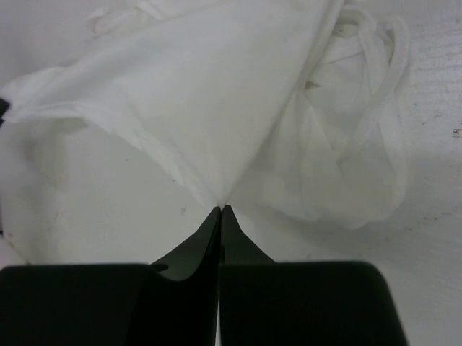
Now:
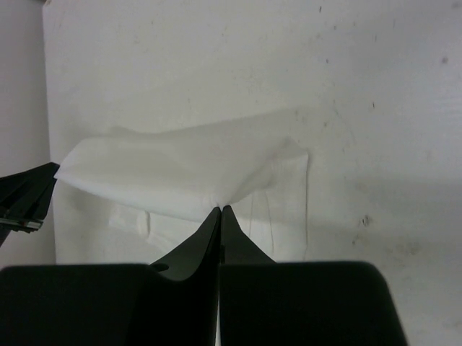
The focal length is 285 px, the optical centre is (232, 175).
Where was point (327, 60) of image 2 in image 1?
out of view
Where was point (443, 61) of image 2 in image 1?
out of view
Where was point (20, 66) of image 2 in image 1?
out of view
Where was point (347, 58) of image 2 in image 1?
out of view
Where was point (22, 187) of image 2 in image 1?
out of view
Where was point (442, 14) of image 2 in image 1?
out of view
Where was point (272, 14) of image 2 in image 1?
out of view
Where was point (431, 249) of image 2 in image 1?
out of view
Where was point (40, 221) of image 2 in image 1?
out of view
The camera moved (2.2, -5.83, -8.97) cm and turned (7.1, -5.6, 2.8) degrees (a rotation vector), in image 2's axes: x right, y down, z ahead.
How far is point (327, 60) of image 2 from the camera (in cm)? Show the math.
In image 1: out of view, so can't triangulate
Depth ≈ 21.0 cm
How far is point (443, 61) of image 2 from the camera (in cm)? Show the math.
In image 1: out of view, so can't triangulate
Depth ≈ 16.3 cm
